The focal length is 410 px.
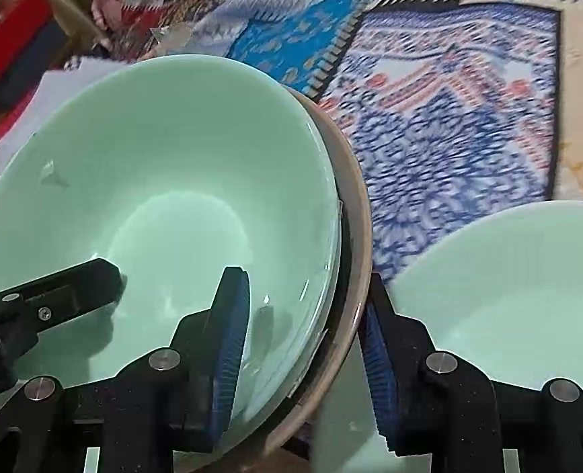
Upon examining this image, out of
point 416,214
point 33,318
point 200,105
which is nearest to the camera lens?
point 33,318

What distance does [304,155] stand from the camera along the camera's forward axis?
118mm

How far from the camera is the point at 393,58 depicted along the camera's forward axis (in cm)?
29.2

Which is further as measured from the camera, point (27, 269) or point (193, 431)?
point (27, 269)

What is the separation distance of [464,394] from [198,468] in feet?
0.200

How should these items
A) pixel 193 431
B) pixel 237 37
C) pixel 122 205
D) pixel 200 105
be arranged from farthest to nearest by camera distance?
pixel 237 37
pixel 122 205
pixel 200 105
pixel 193 431

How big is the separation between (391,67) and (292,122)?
8.06 inches

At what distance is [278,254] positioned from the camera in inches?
5.54

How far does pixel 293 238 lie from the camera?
0.443ft

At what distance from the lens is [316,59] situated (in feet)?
1.040

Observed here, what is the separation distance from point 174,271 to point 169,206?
0.029 meters

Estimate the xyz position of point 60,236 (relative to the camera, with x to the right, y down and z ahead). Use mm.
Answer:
(-102, 3, 164)

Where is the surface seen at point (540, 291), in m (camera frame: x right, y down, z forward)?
(0.108, 0.027, 0.158)

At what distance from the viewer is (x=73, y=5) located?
134.3cm

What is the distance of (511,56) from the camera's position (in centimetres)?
23.7

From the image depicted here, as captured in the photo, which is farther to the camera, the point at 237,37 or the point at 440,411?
the point at 237,37

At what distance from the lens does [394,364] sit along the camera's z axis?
0.080 m

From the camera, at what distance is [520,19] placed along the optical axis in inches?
9.62

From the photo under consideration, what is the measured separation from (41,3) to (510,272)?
1.156 metres

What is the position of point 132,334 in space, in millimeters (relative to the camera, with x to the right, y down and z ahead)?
(-65, 42, 159)

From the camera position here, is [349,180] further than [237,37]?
No

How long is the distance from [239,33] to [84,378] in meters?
0.513
